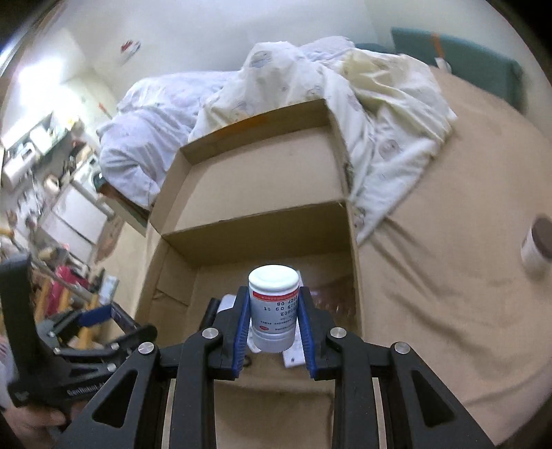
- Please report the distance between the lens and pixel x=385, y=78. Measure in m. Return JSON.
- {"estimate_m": 0.301}
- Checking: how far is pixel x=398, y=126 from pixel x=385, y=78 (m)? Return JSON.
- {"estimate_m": 0.124}
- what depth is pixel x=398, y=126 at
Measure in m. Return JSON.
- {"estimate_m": 0.306}
